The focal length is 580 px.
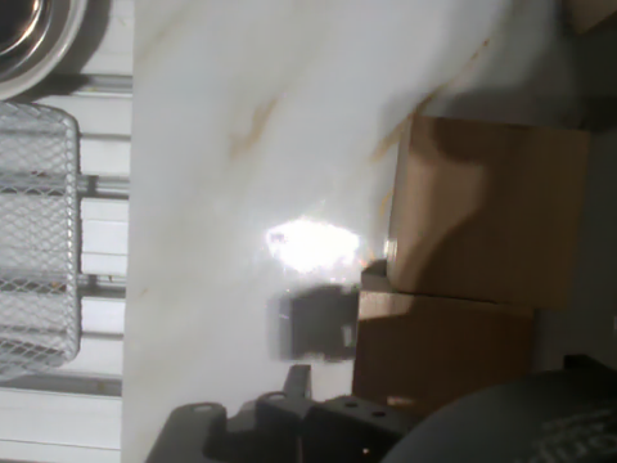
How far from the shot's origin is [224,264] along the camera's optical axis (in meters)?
0.253

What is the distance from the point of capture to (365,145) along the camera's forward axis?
244mm

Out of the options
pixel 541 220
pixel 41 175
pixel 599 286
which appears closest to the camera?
pixel 541 220

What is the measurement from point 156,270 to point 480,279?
0.462 ft

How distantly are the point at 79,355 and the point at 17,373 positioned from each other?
2.9cm

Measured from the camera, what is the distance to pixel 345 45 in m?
0.242

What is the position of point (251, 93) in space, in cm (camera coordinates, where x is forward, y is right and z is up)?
(24.7, -2.4, 5.8)

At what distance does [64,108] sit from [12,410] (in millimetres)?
136

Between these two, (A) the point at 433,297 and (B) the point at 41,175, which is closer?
(A) the point at 433,297

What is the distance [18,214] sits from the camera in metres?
0.261

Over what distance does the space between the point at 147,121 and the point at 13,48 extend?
0.058 meters

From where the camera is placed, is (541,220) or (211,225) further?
(211,225)

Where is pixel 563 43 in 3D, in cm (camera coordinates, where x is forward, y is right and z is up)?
(23.4, 10.4, 7.7)

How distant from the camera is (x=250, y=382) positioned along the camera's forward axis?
25.5 cm

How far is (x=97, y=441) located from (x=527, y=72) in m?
0.245

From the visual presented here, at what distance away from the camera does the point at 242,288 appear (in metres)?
0.253

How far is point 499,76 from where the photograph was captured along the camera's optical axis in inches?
9.34

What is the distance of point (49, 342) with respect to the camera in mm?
263

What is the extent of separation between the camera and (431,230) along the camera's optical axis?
0.186 m

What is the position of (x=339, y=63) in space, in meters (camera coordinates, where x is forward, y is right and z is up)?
(0.243, 0.013, 0.070)

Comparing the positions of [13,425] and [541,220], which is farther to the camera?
[13,425]

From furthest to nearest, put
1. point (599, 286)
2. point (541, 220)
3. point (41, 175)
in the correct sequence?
1. point (41, 175)
2. point (599, 286)
3. point (541, 220)

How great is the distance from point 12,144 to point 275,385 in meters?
0.154
